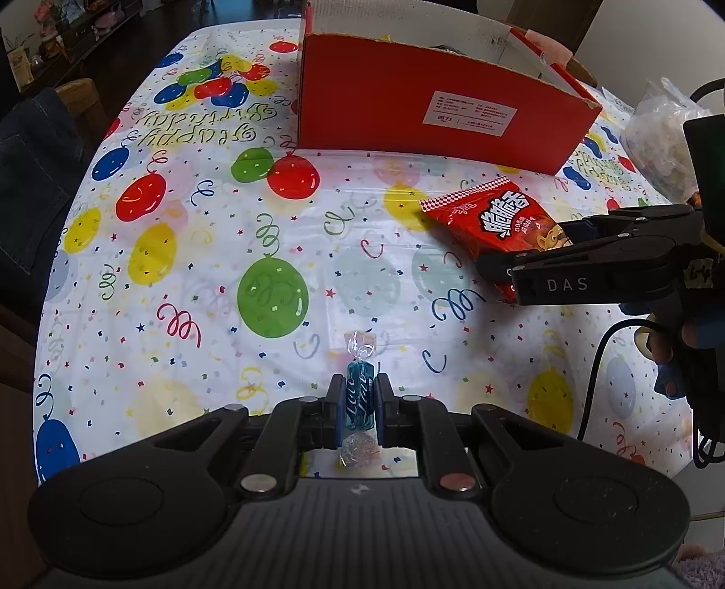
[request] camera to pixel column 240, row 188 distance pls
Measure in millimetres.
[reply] It's about 241 millimetres away.
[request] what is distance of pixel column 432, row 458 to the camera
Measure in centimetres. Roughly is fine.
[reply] It's about 7 centimetres away.
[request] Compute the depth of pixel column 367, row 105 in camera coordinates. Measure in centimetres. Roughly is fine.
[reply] Close to 23 centimetres.
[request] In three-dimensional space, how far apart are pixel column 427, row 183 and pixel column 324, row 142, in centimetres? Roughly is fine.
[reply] They're about 9 centimetres apart.
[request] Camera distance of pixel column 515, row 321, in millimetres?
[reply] Approximately 226 millimetres.
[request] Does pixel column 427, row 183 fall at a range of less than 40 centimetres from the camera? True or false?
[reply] true
